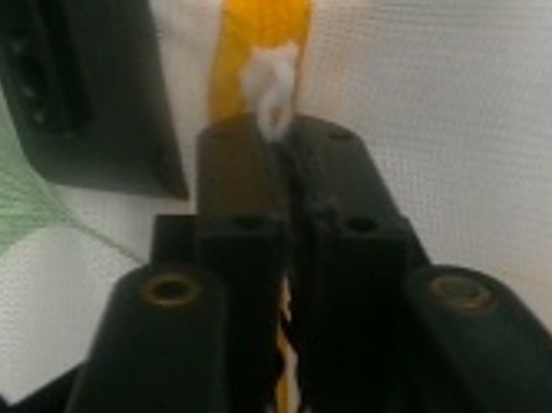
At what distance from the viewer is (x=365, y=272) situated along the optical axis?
2.99 inches

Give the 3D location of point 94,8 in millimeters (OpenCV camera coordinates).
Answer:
(-25, -27, 95)

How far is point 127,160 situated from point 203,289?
34mm

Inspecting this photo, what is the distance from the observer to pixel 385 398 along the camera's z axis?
81mm

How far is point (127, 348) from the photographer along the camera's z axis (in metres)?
0.062

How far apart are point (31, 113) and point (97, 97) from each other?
1.1 cm

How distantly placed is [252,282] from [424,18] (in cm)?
8.6

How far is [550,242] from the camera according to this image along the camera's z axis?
15.0 centimetres

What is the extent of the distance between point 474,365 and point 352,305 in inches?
0.70

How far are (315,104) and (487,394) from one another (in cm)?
8.7

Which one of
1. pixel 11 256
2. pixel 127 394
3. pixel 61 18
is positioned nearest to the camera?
pixel 127 394

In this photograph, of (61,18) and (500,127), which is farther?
(500,127)

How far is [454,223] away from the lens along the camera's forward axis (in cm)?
14.6

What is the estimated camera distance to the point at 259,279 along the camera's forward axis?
0.076 metres

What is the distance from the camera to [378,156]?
14.5 cm

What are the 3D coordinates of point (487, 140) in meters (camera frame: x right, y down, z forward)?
(0.041, -0.013, 0.146)

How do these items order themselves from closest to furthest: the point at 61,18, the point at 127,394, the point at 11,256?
the point at 127,394, the point at 61,18, the point at 11,256

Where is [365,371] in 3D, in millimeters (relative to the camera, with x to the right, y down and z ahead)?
(9, 18, 80)

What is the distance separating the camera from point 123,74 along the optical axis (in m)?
0.101

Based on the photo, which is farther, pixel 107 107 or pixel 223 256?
pixel 107 107

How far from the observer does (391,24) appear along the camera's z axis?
0.462ft
